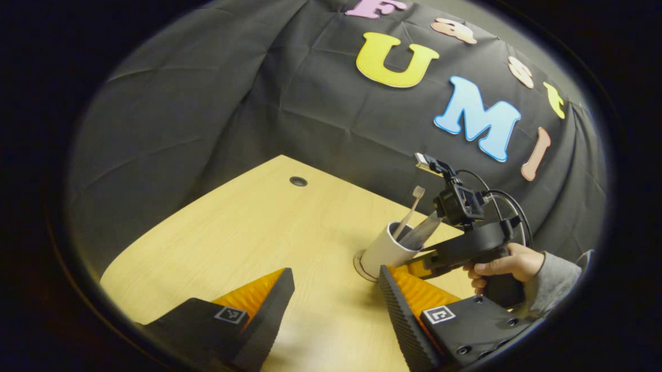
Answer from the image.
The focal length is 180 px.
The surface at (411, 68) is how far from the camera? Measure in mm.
Approx. 639 mm
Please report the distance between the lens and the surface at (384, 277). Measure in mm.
Approx. 122 mm
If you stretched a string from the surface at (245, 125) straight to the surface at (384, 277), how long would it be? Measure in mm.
Approx. 1043 mm
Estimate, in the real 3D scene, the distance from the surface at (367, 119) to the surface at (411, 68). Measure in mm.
Approx. 397 mm
